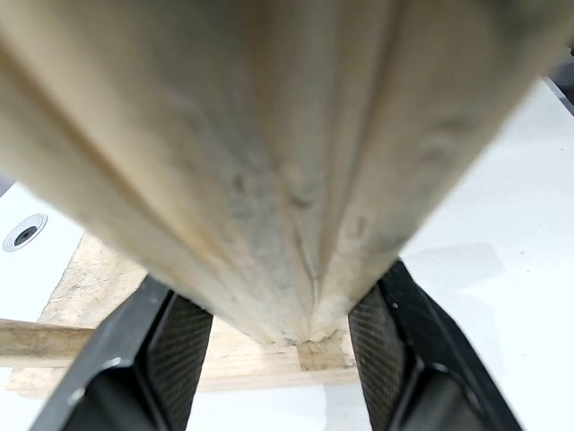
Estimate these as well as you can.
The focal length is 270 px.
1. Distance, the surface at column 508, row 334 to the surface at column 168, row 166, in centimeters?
18.6 centimeters
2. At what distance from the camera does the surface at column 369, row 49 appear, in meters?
0.032 meters
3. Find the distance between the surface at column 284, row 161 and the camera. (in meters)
0.041 meters
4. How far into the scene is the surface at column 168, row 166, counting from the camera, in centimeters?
4.2 centimeters
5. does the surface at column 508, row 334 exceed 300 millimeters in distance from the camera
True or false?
false
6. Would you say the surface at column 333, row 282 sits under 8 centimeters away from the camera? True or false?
true
